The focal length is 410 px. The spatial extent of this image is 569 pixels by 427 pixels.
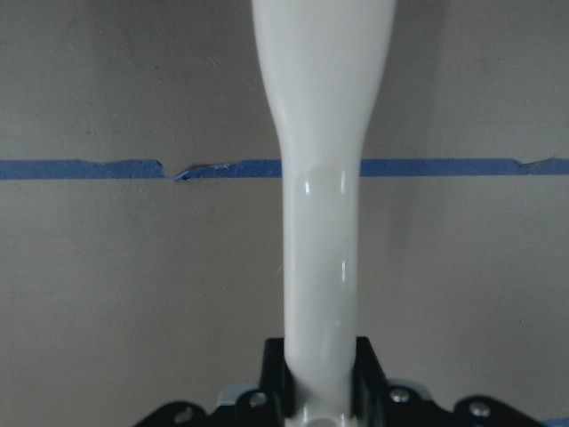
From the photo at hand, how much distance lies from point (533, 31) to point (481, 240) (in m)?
0.116

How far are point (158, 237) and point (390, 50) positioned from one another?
150 millimetres

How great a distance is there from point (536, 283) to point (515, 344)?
5.6cm

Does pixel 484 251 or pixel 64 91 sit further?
pixel 484 251

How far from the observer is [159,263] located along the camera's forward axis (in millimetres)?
231

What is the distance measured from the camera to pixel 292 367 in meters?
0.136

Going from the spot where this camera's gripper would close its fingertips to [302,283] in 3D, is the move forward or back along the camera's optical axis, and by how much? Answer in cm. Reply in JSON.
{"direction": "back", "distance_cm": 2.8}

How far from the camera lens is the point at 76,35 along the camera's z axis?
0.172 metres

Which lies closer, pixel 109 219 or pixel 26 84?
pixel 26 84

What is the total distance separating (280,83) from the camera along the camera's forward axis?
125mm

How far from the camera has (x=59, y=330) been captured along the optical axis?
0.806 feet

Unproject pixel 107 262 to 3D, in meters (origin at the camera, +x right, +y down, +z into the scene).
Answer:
(-0.098, 0.026, 0.227)

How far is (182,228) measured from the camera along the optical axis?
0.221 meters

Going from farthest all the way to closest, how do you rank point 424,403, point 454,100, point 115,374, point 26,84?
point 115,374 → point 454,100 → point 26,84 → point 424,403

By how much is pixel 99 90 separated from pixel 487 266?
23.9 centimetres

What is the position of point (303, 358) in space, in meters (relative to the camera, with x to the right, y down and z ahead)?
(0.006, 0.047, 0.134)

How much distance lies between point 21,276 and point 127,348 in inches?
2.97

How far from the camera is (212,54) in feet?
0.595

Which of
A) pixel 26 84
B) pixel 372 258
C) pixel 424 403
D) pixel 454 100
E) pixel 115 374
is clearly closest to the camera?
pixel 424 403

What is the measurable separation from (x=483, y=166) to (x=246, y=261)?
5.51 inches

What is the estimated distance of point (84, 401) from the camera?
0.277m

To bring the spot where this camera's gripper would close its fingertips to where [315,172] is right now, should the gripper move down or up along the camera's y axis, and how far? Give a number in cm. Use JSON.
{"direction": "up", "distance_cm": 7.1}

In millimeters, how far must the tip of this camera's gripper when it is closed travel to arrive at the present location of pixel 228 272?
94

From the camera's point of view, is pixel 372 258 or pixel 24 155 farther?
pixel 372 258

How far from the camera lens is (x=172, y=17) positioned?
0.173 meters

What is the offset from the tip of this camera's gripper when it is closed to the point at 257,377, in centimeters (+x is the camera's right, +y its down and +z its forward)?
(-3.2, 5.4, 12.4)

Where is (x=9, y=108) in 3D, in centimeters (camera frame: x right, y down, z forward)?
(-12.3, -4.7, 18.3)
